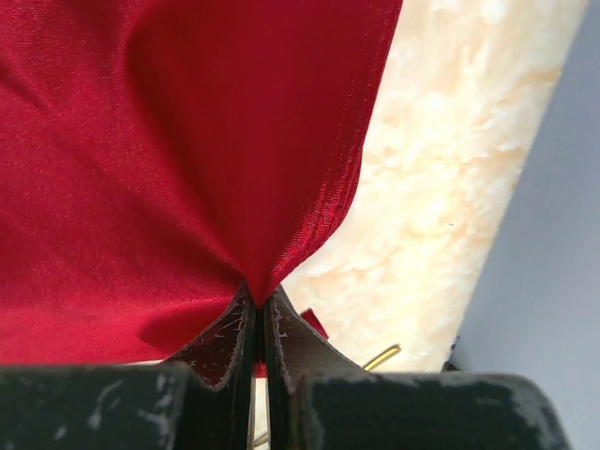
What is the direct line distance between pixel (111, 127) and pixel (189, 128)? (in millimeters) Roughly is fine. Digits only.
32
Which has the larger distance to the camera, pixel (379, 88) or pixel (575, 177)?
pixel (575, 177)
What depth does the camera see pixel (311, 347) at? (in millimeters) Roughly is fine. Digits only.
83
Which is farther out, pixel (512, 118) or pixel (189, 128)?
pixel (512, 118)
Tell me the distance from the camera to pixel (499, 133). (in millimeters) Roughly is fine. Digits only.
265
